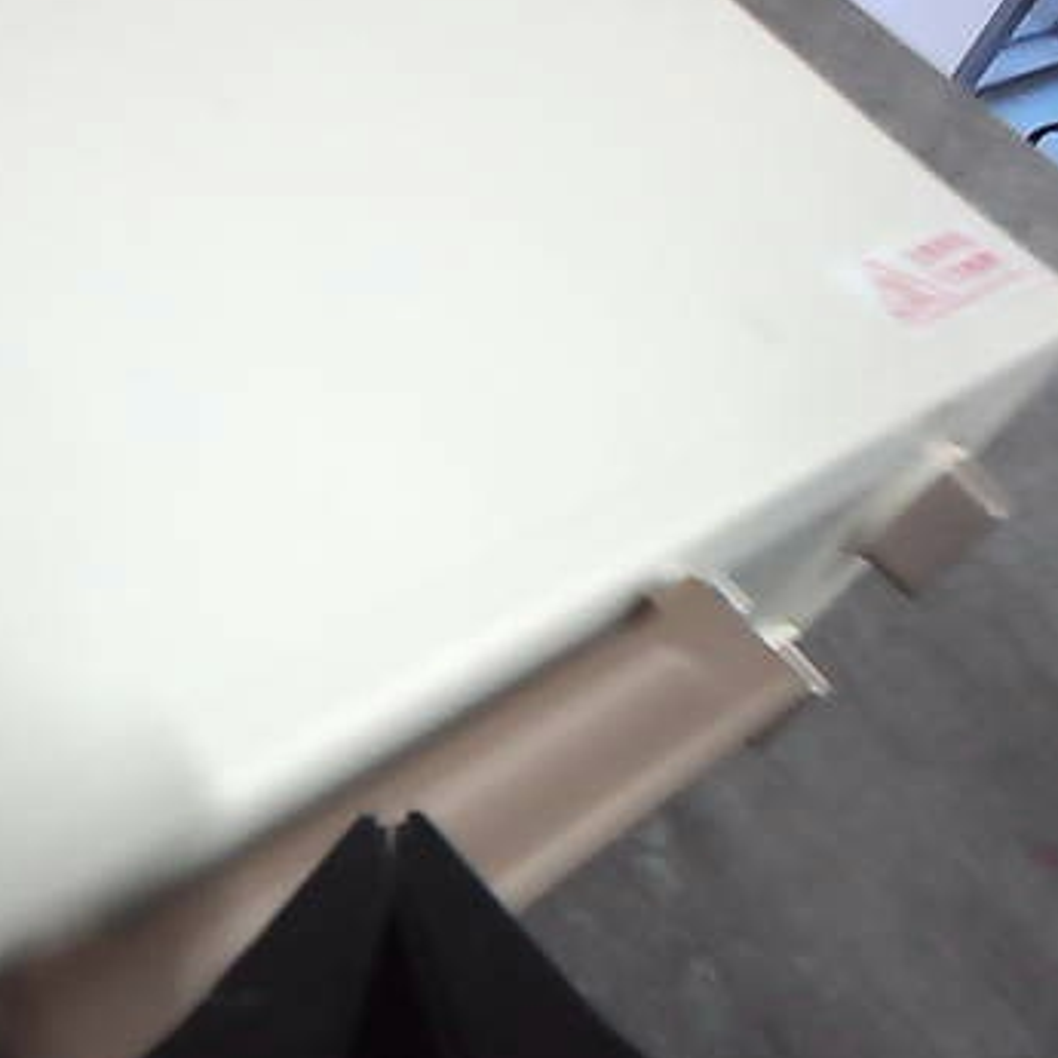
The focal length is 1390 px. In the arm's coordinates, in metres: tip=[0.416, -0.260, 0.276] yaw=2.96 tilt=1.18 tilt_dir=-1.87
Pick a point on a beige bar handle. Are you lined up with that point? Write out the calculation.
Beige bar handle: pixel (541, 755)
Where the gripper would land if it went straight down: (309, 1044)
Error right in the image ≈ 0.035 m
Error up in the image ≈ 0.053 m
Image right, in the arm's axes = (cos(yaw), sin(yaw)) = (cos(2.96), sin(2.96)) = (-0.984, 0.181)
Image up, in the arm's axes = (-sin(yaw), cos(yaw)) = (-0.181, -0.984)
Move = error right × image right + error up × image up = 0.035 × (-0.984, 0.181) + 0.053 × (-0.181, -0.984) = (-0.044, -0.046) m
Goal = tip + move = (0.416, -0.260) + (-0.044, -0.046) = (0.372, -0.306) m
Distance to move = √((-0.044)² + (-0.046)²) = 0.064 m
Lined up (within 0.02 m)? 0.064 ≥ 0.02, so no
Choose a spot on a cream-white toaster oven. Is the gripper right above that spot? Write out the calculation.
Cream-white toaster oven: pixel (99, 302)
Where the gripper would land if it went straight down: (309, 1044)
Error right in the image ≈ -0.040 m
Error up in the image ≈ 0.106 m
Image right, in the arm's axes = (cos(yaw), sin(yaw)) = (cos(2.96), sin(2.96)) = (-0.984, 0.181)
Image up, in the arm's axes = (-sin(yaw), cos(yaw)) = (-0.181, -0.984)
Move = error right × image right + error up × image up = -0.040 × (-0.984, 0.181) + 0.106 × (-0.181, -0.984) = (0.020, -0.112) m
Goal = tip + move = (0.416, -0.260) + (0.020, -0.112) = (0.436, -0.372) m
Distance to move = √(0.020² + (-0.112)²) = 0.114 m
Lined up (within 0.02 m)? 0.114 ≥ 0.02, so no
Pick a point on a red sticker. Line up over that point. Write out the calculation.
Red sticker: pixel (930, 274)
Where the gripper would land if it went straight down: (309, 1044)
Error right in the image ≈ 0.124 m
Error up in the image ≈ 0.180 m
Image right, in the arm's axes = (cos(yaw), sin(yaw)) = (cos(2.96), sin(2.96)) = (-0.984, 0.181)
Image up, in the arm's axes = (-sin(yaw), cos(yaw)) = (-0.181, -0.984)
Move = error right × image right + error up × image up = 0.124 × (-0.984, 0.181) + 0.180 × (-0.181, -0.984) = (-0.155, -0.155) m
Goal = tip + move = (0.416, -0.260) + (-0.155, -0.155) = (0.261, -0.415) m
Distance to move = √((-0.155)² + (-0.155)²) = 0.219 m
Lined up before the move (within 0.02 m)? 0.219 ≥ 0.02, so no
